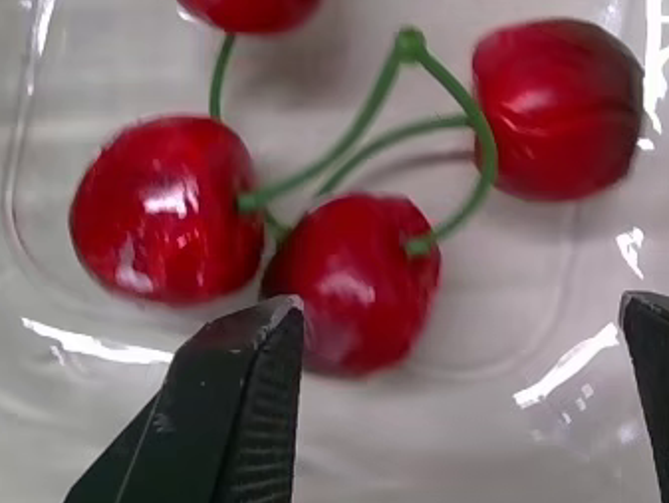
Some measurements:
Relative to the surface at column 328, row 321, the surface at column 80, row 98 is further back by 0.9 in.
Relative to the surface at column 574, row 183, the surface at column 471, row 476 is further back by 0.8 in.
The range from the camera to the surface at column 572, row 279 is 5.6 in.
The surface at column 650, row 259 sits 5.6 in from the camera.
The surface at column 650, row 259 lies at a distance from the surface at column 574, row 183 of about 1.3 in.
